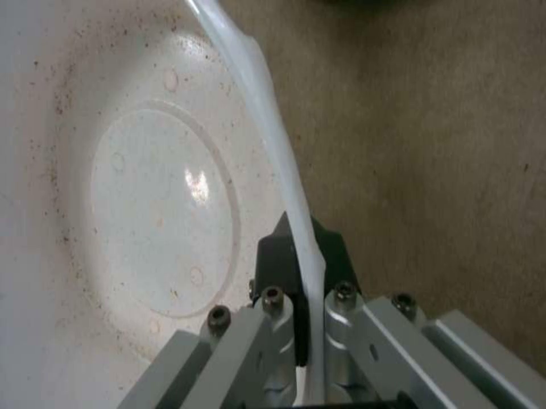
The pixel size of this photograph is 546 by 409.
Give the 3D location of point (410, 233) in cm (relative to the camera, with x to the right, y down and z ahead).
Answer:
(34.6, 5.6, 69.0)

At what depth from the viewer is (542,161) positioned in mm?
576

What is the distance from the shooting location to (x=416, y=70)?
0.649 meters

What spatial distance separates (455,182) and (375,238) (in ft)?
0.678

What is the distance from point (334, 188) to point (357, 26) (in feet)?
1.024

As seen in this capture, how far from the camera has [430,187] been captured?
66.2cm

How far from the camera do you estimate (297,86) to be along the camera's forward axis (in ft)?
2.506

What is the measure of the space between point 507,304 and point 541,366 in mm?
118

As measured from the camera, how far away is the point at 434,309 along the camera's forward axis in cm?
68.6

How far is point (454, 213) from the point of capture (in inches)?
25.47

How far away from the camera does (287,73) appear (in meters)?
0.770

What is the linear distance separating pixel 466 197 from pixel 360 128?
0.272 meters

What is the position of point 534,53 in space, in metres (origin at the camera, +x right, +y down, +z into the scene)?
(0.540, -0.233, 0.562)

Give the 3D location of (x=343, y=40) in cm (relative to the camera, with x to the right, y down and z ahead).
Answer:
(18.3, -31.4, 70.2)

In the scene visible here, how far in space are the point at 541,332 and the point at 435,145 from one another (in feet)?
1.252

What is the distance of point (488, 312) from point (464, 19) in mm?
505

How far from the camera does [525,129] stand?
22.86 inches

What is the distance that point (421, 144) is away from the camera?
0.661 meters
